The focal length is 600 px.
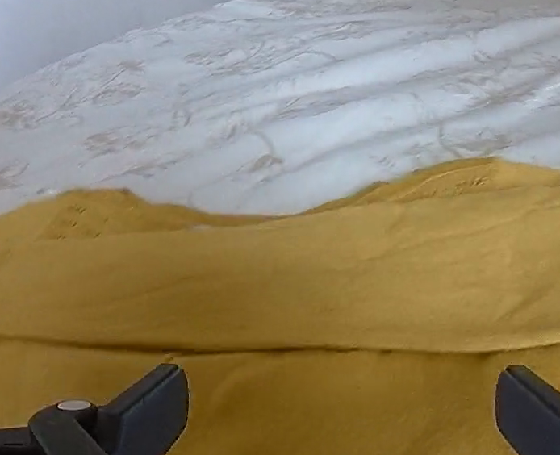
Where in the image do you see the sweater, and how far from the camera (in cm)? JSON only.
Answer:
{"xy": [255, 433], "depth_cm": 19.7}

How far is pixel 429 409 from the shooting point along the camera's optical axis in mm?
189

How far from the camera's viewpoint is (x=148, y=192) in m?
0.410

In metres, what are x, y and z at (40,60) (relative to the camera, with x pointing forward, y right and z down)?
(1.478, -0.645, -0.443)

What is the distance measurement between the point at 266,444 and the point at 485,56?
1.410ft

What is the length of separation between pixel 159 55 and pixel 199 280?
54.4 cm

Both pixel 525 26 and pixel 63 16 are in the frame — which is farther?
pixel 63 16

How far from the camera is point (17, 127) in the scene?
2.094 ft

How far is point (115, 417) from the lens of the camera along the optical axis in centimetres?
10.3

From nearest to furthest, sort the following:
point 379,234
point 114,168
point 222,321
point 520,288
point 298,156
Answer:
point 520,288 → point 222,321 → point 379,234 → point 298,156 → point 114,168

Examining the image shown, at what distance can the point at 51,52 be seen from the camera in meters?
1.494

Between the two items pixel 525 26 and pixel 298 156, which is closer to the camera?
pixel 298 156

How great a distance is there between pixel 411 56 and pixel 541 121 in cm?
18.1

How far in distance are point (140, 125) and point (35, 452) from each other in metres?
0.483

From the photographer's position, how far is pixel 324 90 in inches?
20.32

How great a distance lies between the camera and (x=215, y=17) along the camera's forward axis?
0.876 m

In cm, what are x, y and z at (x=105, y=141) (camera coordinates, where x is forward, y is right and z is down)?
(52.3, -15.8, -7.7)

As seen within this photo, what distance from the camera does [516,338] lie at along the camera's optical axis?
20.7 centimetres
